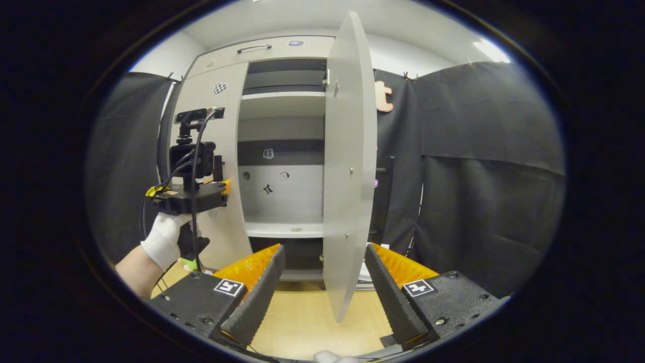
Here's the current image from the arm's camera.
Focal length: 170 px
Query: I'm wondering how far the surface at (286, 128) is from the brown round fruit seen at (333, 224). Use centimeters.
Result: Not in the image
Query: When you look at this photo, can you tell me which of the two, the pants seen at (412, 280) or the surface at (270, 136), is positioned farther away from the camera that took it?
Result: No pants in view
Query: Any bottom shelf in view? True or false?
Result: True
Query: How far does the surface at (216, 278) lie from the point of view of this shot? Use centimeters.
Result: 6.8 cm
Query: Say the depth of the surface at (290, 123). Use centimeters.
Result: 64.6 cm
